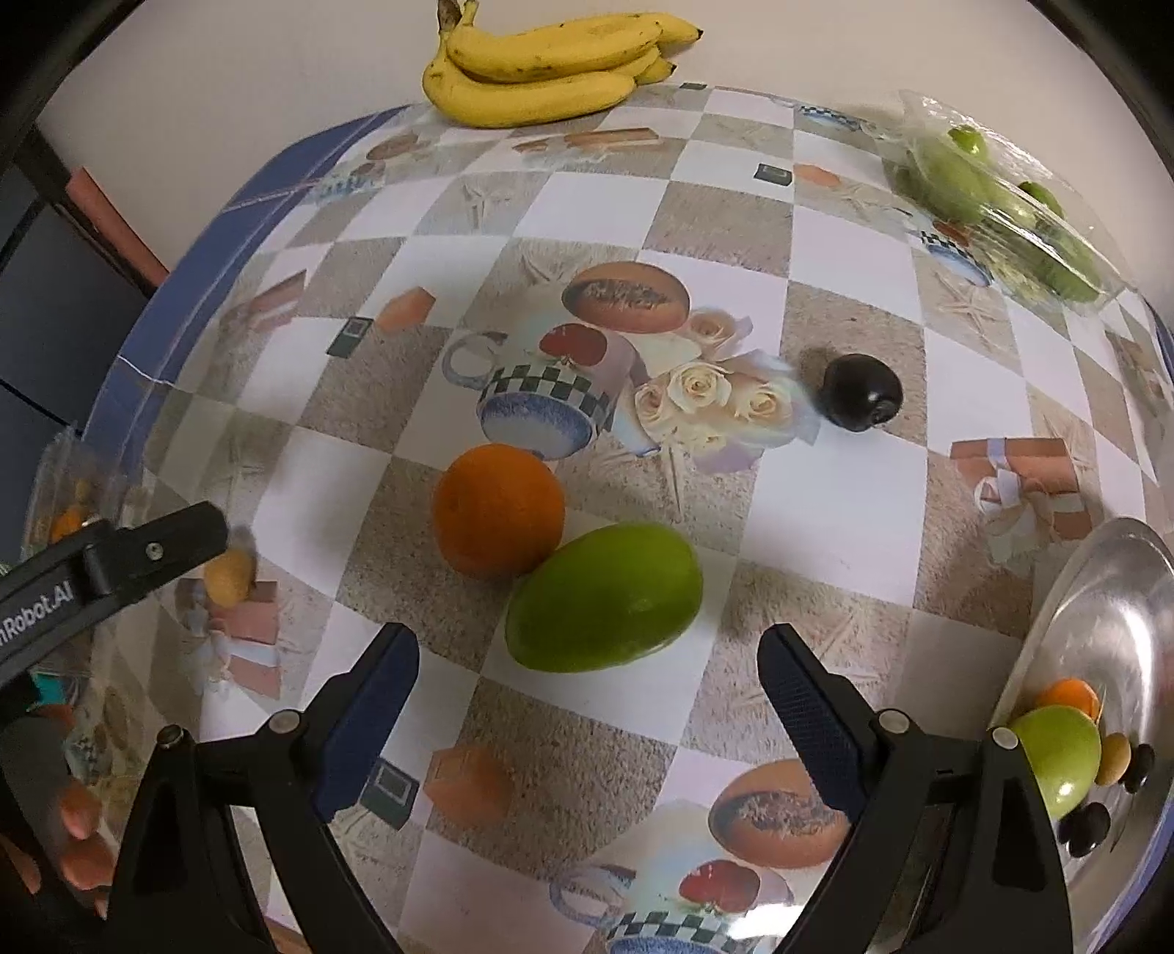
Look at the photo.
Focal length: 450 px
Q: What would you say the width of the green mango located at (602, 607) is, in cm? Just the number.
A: 3.5
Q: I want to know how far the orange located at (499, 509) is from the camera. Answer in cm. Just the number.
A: 11.7
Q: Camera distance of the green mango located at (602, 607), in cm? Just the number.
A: 10.7
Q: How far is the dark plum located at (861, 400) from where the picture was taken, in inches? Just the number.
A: 4.9
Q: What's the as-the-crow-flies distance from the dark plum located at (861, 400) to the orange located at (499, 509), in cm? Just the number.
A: 11.8
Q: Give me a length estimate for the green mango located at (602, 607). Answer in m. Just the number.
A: 0.055
